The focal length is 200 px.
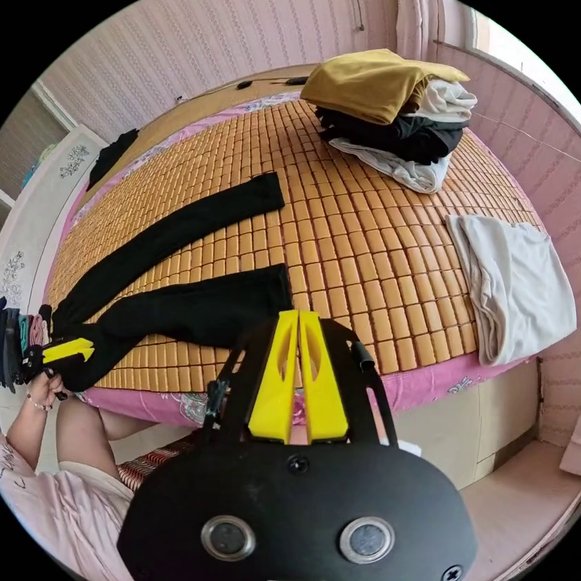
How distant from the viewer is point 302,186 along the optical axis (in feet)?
1.103

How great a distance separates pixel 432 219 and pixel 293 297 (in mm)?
264

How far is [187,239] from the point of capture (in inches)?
13.44

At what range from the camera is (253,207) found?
330 mm

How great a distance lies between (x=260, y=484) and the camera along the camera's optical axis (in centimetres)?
3.4

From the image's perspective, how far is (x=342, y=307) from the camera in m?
0.247

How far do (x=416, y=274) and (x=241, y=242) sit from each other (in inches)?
10.71

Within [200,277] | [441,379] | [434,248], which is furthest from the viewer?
[200,277]

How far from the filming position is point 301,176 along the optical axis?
1.130 feet

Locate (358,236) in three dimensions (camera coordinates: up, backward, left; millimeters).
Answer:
(82, -276, -100)

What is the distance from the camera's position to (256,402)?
0.063 meters

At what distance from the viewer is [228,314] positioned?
0.877 ft

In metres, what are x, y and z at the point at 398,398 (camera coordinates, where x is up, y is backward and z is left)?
(-0.137, -0.204, -0.141)

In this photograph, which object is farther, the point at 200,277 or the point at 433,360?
the point at 200,277

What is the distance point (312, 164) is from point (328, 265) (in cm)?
23.9

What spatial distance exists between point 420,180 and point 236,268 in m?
0.351

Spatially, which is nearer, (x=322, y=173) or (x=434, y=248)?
(x=434, y=248)

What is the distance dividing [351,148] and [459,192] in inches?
9.47

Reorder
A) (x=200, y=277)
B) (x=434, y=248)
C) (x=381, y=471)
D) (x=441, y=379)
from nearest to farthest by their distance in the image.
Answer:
(x=381, y=471), (x=441, y=379), (x=434, y=248), (x=200, y=277)

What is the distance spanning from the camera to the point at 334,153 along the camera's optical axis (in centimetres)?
35.9

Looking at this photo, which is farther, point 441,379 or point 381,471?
point 441,379

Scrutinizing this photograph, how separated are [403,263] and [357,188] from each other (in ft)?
0.520

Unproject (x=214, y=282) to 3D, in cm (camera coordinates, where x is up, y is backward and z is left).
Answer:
(1.4, -29.4, 11.8)
